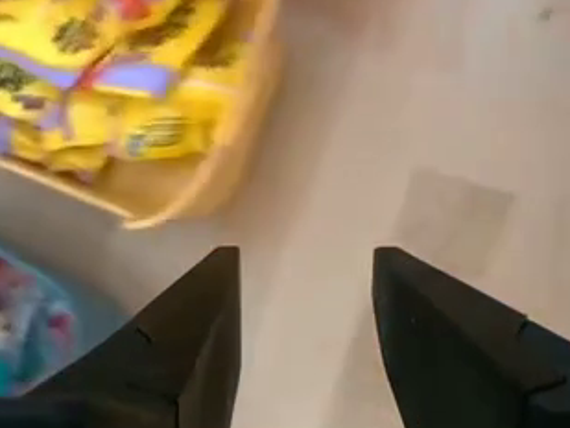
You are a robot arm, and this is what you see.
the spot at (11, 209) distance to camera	0.346 m
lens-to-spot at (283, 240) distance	0.310 m
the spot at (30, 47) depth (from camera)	0.317 m
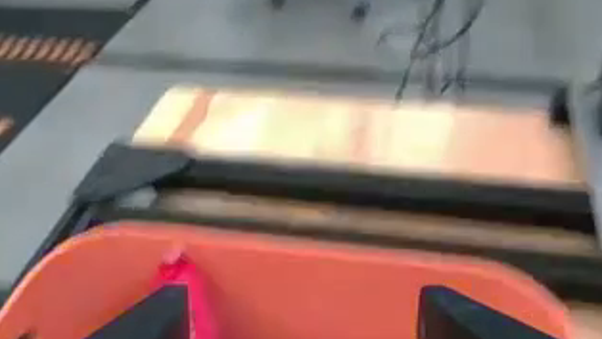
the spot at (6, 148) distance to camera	2.082 m
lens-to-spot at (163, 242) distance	0.264 m
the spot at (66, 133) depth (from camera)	2.140 m
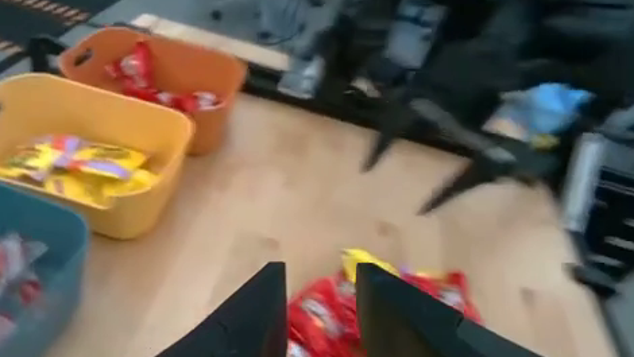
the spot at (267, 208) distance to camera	0.508 m
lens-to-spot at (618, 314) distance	0.528 m
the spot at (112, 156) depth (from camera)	0.449 m
